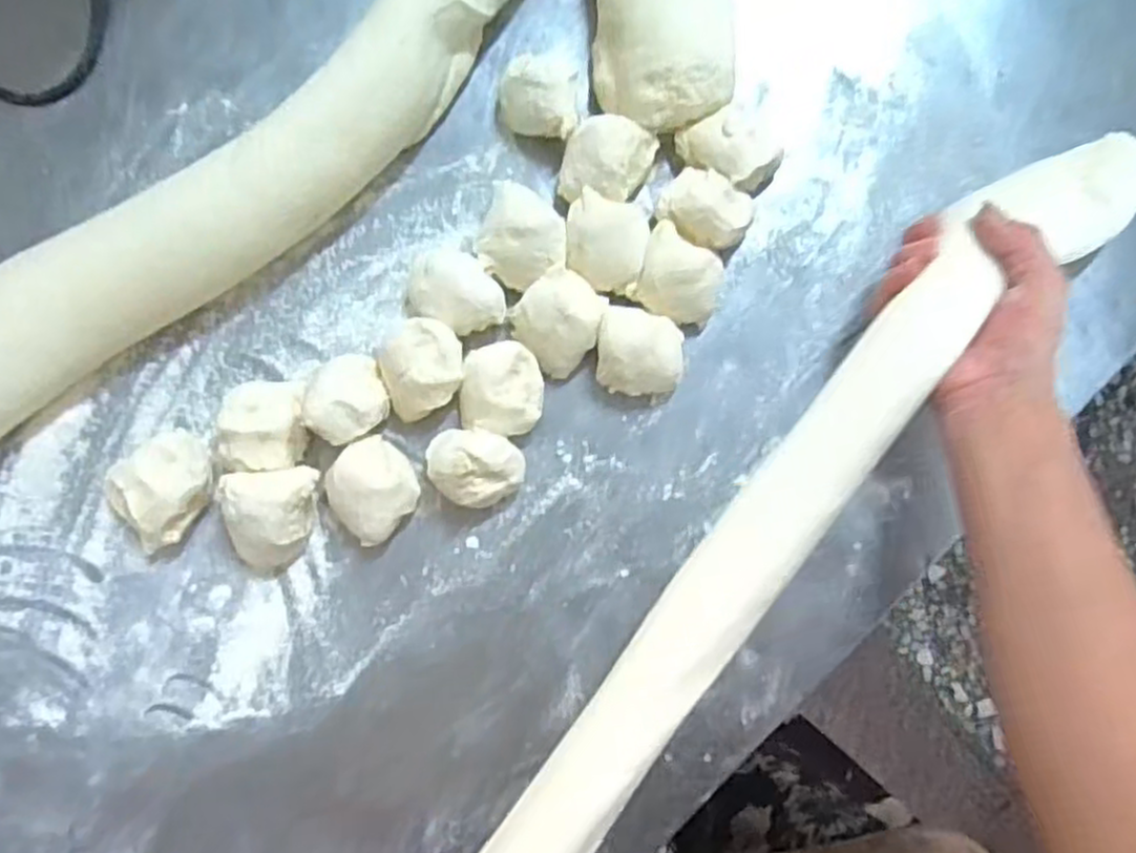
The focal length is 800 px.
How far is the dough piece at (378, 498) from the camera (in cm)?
46.4
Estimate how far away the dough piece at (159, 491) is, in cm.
45.9
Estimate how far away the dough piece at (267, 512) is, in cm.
45.7
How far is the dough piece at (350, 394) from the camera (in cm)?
46.6
